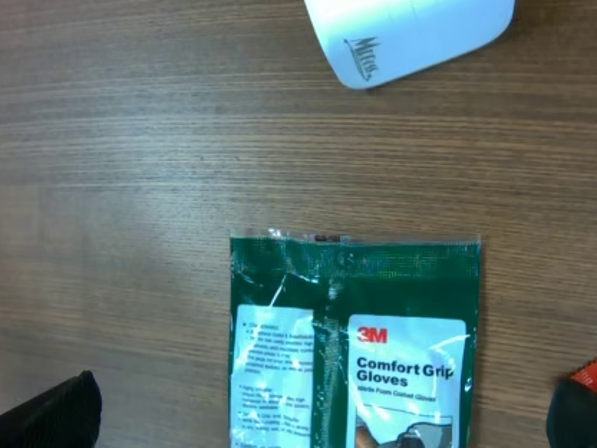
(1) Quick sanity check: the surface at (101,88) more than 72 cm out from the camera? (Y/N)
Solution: N.
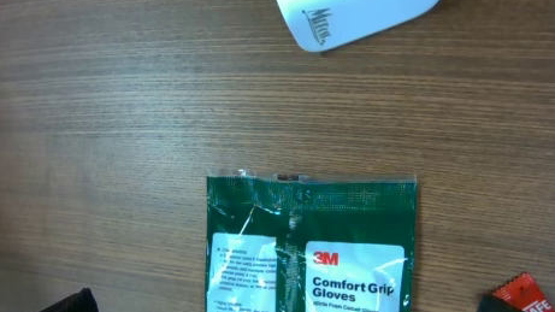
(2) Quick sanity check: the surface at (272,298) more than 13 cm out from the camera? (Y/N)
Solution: Y.
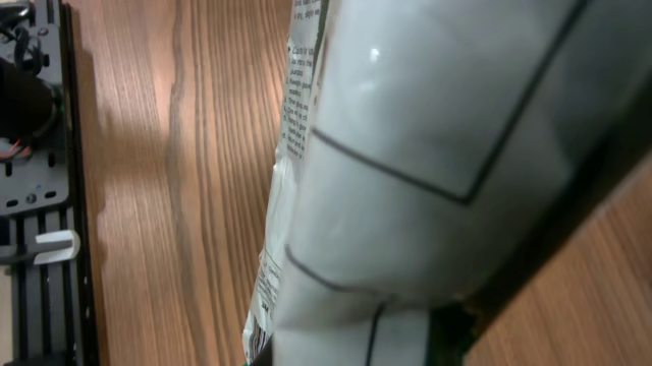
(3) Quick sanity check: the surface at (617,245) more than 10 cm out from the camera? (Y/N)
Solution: Y.
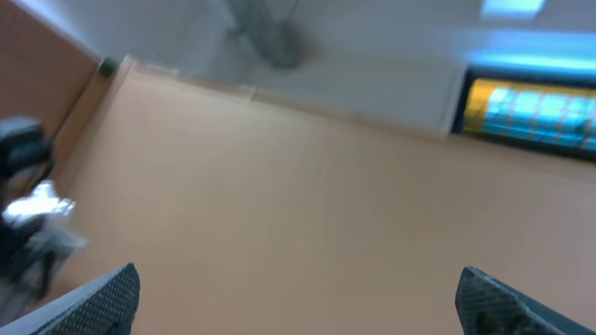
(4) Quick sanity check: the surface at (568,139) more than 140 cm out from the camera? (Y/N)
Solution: Y.
